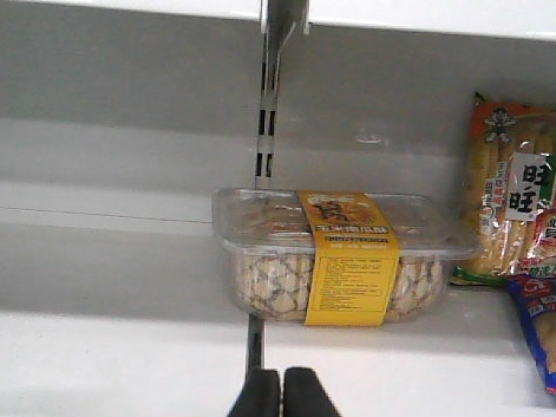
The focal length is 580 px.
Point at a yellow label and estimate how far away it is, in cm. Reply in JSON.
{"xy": [355, 239], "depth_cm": 48.2}
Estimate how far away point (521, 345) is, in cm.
52.2
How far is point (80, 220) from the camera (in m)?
0.694
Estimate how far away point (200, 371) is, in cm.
45.6
